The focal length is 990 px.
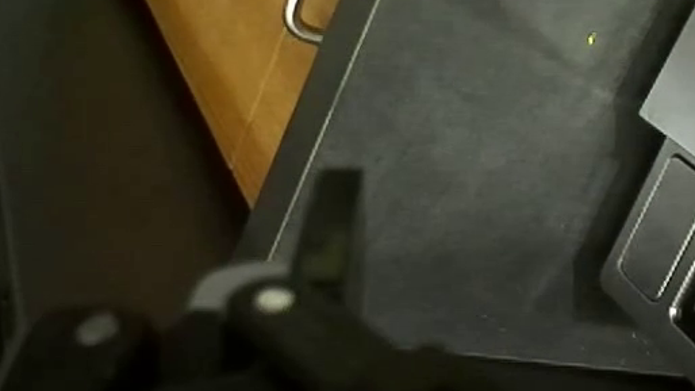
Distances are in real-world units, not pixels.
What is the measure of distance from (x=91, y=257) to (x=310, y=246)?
469 millimetres

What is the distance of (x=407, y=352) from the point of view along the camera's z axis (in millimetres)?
100

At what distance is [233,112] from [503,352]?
0.866 feet

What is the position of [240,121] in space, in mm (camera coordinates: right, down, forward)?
(-73, -52, 693)

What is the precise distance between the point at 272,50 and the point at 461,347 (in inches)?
9.31

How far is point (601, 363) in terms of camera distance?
0.598m

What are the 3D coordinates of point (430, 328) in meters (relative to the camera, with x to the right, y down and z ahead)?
(0.046, 0.071, 0.540)

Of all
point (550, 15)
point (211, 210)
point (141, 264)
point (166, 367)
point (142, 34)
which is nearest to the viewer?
point (166, 367)

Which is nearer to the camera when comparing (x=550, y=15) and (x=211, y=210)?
(x=550, y=15)

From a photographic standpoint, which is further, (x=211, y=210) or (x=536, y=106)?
(x=211, y=210)

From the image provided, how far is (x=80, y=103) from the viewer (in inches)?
30.99

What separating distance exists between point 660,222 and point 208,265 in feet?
0.887

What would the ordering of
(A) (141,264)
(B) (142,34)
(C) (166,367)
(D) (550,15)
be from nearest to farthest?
(C) (166,367), (D) (550,15), (A) (141,264), (B) (142,34)

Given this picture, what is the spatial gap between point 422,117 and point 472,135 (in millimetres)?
28

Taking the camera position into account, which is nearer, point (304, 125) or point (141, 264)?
point (304, 125)

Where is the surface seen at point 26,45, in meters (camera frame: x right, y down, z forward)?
(-0.270, -0.129, 0.870)

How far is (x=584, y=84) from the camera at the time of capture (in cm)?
48.7

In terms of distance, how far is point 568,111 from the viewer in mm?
492

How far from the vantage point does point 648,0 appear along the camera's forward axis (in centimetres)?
47.7

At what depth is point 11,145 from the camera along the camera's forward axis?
0.682m

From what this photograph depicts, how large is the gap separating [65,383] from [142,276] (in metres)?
0.482

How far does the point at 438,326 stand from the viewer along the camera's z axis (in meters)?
0.542

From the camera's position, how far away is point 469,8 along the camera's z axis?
0.458 m
